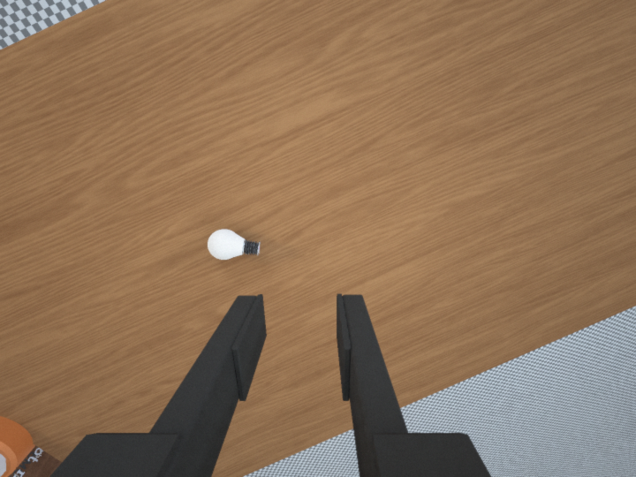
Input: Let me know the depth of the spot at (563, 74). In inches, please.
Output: Close to 8.3 in.
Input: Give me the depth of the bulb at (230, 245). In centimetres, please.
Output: The camera is 19.6 cm from the bulb at (230, 245).
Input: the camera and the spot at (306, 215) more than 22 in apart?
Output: No.
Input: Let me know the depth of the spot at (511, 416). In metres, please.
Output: Estimated at 1.624 m.
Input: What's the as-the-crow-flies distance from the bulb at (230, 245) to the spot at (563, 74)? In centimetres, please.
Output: They're about 33.4 cm apart.
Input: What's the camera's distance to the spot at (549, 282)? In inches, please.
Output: Maybe 11.6 in.
